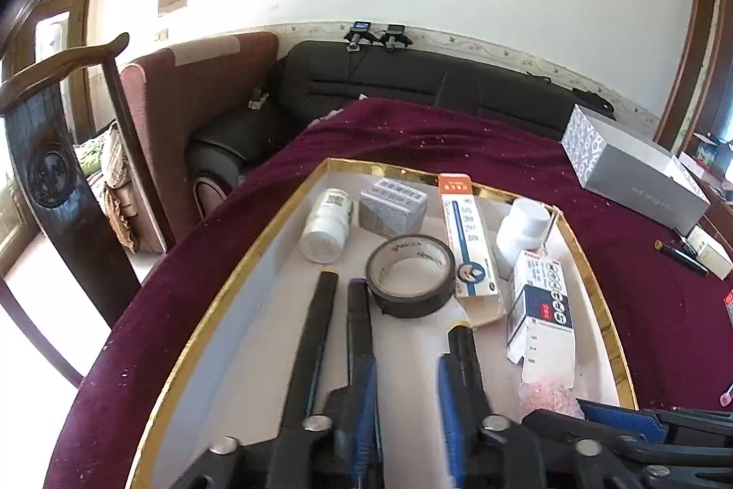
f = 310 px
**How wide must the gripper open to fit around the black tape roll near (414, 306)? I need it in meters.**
Approx. 0.054 meters.

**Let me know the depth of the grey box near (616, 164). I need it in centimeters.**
Approx. 37.7 centimeters.

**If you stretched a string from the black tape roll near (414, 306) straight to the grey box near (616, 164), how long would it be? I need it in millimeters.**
Approx. 434 millimeters.

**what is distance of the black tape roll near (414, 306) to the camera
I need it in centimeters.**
Approx. 18.1 centimeters.

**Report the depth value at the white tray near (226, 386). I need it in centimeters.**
Approx. 14.1 centimeters.

